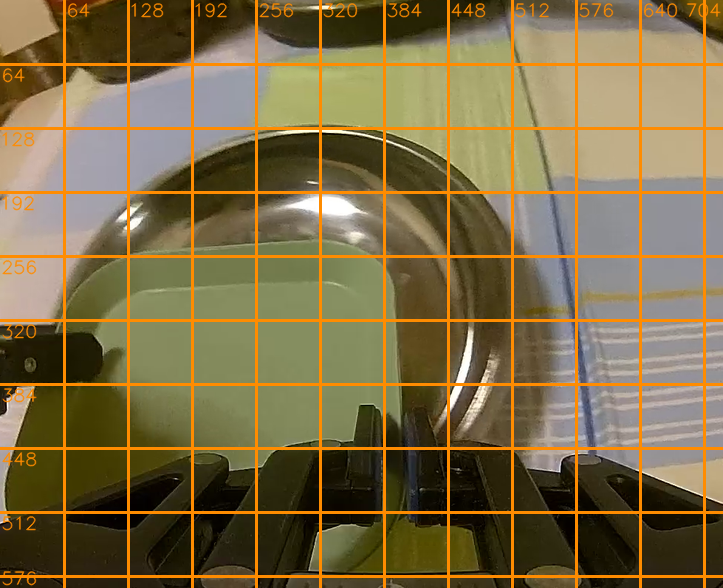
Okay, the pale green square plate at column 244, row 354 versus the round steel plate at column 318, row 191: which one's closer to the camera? the pale green square plate
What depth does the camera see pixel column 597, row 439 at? approx. 7.6 inches
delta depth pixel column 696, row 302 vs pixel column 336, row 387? approx. 1.6 inches
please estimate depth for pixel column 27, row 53 approx. 55.1 inches
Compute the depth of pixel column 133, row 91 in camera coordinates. approx. 16.0 inches
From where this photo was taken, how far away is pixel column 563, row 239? approx. 9.8 inches
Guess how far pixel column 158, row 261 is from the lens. approx. 7.8 inches
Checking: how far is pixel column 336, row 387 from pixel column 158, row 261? approx. 3.3 inches
